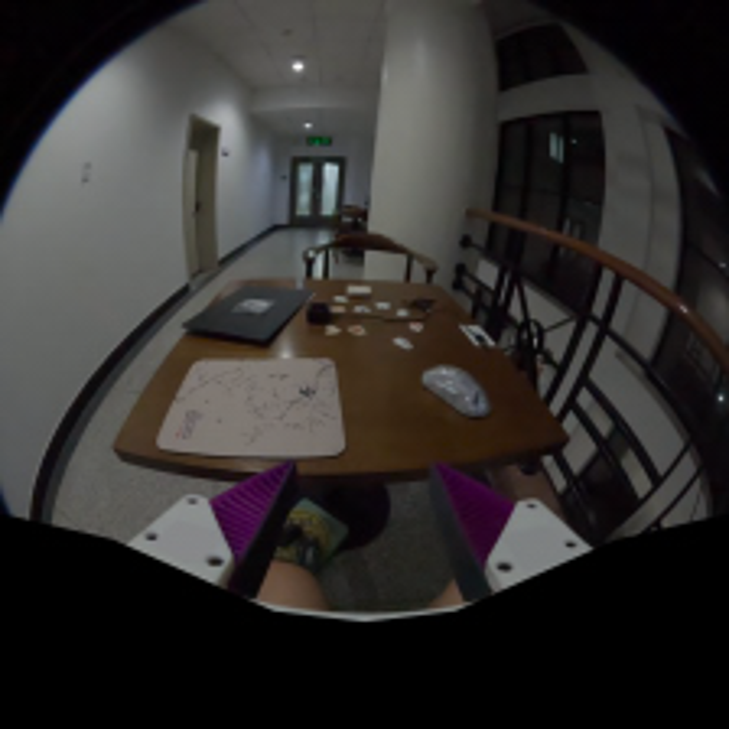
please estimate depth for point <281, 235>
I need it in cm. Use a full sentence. In this image, the depth of point <281, 235> is roughly 588 cm.
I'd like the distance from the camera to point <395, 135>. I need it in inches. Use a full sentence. Point <395, 135> appears at a camera distance of 54 in.
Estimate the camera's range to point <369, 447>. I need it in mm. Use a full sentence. Relative to the camera, point <369, 447> sits at a depth of 349 mm.
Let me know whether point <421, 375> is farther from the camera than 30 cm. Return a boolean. true
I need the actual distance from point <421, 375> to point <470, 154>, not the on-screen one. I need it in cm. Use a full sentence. distance from point <421, 375> to point <470, 154> is roughly 163 cm
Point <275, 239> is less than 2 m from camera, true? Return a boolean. false
